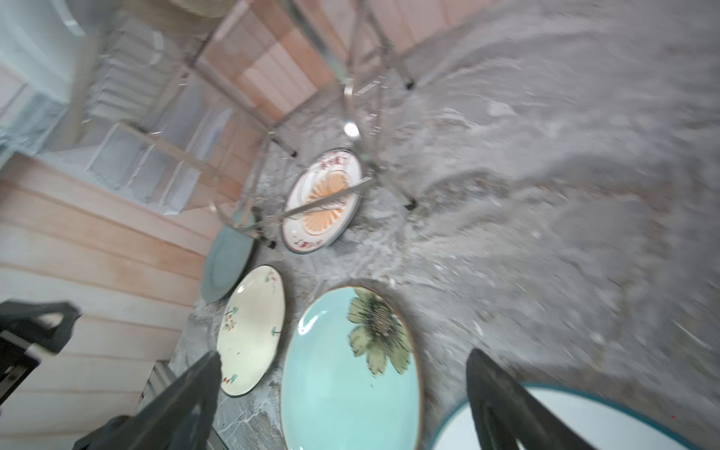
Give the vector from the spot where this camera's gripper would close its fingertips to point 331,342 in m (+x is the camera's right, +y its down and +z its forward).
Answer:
(-0.020, 0.101, 0.243)

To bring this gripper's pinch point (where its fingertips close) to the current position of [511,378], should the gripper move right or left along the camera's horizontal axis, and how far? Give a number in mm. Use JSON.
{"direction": "right", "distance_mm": 50}

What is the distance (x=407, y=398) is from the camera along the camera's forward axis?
0.247m

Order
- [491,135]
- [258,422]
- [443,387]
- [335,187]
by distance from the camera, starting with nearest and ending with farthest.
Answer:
1. [443,387]
2. [491,135]
3. [258,422]
4. [335,187]

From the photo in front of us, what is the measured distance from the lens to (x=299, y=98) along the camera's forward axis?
0.777m

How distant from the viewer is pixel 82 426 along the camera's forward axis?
1.979 feet

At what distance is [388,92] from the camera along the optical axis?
0.517 meters

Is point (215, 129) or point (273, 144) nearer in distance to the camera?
point (215, 129)

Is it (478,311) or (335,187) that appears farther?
(335,187)

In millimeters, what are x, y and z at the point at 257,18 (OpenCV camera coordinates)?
(-211, -456, 604)

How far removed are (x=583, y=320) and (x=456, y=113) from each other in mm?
288

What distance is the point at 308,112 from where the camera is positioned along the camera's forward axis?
0.745 metres

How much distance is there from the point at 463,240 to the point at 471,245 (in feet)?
0.035

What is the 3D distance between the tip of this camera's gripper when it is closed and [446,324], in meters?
0.203

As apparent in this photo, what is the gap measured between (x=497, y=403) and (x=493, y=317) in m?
0.187

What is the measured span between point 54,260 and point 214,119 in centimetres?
46.4

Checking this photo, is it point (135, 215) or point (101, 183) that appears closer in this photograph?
point (101, 183)

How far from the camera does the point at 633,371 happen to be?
174mm

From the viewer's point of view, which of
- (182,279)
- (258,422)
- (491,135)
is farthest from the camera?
(182,279)

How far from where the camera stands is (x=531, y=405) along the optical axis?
0.069 meters

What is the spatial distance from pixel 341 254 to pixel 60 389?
2.388ft

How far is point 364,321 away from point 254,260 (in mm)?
350

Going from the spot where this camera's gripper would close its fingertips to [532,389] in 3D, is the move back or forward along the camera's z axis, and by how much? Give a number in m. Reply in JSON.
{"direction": "forward", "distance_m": 0.102}

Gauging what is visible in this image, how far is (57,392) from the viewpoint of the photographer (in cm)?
56.6

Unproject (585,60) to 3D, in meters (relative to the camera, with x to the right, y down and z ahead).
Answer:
(0.274, -0.171, 0.286)

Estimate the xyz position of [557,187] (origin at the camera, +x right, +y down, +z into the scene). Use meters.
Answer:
(0.212, -0.032, 0.251)

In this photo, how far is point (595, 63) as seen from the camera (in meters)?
0.278
